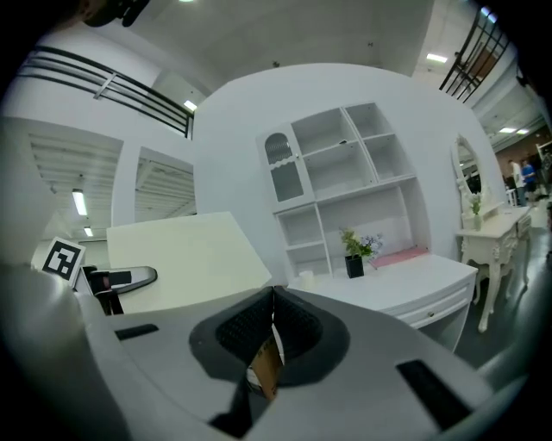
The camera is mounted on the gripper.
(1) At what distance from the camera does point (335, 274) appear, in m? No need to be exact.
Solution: Point (335, 274) sits about 0.79 m away.
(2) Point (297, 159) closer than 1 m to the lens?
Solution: Yes.
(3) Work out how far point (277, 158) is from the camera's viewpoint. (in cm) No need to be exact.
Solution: About 84 cm from the camera.
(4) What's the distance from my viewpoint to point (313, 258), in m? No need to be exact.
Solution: Depth: 0.98 m.
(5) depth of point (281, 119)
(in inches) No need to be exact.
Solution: 43 in.
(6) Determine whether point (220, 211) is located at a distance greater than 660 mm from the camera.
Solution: Yes.
